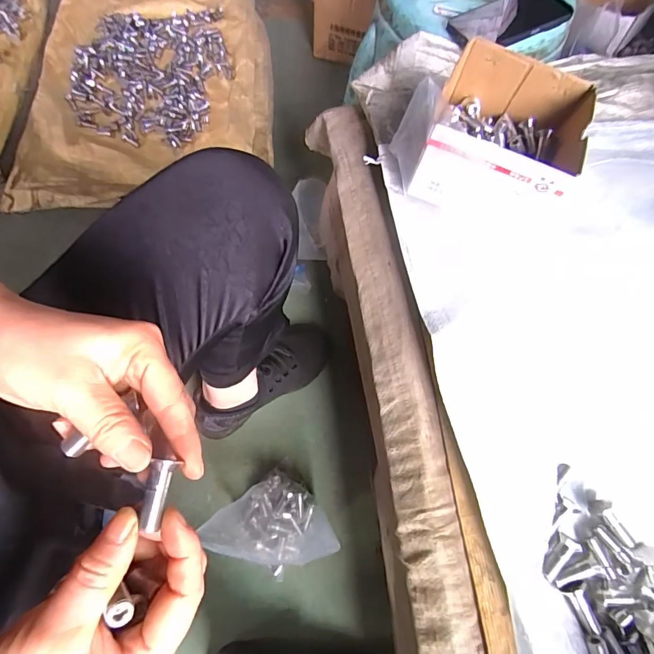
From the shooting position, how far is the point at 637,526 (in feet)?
1.073

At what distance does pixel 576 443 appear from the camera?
34.6cm

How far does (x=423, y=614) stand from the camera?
13.09 inches

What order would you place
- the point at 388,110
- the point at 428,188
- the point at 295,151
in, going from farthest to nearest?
the point at 295,151 > the point at 388,110 > the point at 428,188

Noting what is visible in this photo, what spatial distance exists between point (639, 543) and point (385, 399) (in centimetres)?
22.6

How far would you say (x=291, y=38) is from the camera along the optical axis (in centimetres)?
105.5

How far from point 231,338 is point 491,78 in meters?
0.373

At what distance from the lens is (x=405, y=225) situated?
0.414m

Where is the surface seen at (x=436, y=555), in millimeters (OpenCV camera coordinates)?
(88, 183, 329)

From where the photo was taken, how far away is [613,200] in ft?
1.302

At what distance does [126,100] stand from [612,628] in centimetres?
118.1

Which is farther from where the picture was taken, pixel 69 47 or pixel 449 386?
pixel 69 47

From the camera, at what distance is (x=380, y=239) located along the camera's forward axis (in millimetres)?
432

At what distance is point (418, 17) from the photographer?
56.1 cm

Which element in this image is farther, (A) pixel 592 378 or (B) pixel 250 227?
(A) pixel 592 378

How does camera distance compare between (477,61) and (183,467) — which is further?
(477,61)

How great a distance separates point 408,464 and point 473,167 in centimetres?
26.5

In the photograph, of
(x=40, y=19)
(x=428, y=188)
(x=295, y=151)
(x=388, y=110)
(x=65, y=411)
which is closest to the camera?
(x=65, y=411)

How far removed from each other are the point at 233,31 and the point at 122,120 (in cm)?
36.7

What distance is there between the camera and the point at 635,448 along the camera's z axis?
346 mm

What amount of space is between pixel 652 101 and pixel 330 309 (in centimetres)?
52.2

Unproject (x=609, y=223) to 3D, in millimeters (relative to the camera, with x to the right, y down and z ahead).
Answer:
(267, -98, 388)

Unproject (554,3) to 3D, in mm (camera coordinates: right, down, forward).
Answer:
(310, -441, 561)
